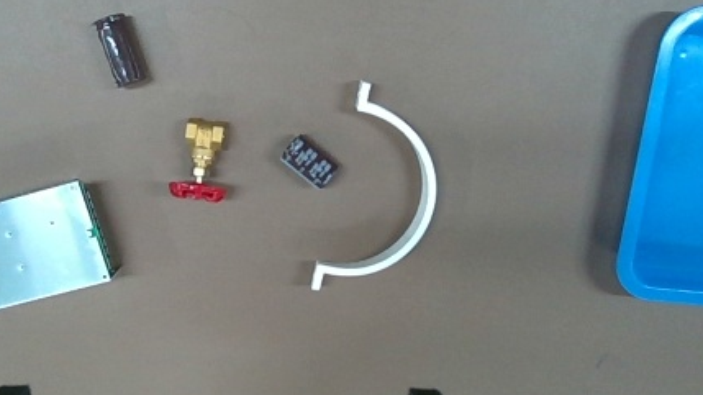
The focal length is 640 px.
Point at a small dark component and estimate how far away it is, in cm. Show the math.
Position in the image: (303, 153)
Endpoints: (288, 144), (331, 179)
Apparent span = sqrt((331 - 288)^2 + (179 - 144)^2) = 55 px
Physical span ≈ 5.0 cm
Depth = focal length * physical span / apparent span = 640 * 5.0 / 55 = 58.2 cm
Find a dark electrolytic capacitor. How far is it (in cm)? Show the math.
Position in the image: (117, 36)
Endpoints: (109, 16), (136, 83)
Apparent span = sqrt((136 - 109)^2 + (83 - 16)^2) = 72 px
Physical span ≈ 6.2 cm
Depth = focal length * physical span / apparent span = 640 * 6.2 / 72 = 55.1 cm
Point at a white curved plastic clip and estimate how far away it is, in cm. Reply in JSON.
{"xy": [420, 225], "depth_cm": 58.0}
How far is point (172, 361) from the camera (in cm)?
64.3
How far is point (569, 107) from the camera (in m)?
0.58
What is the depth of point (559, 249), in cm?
60.5
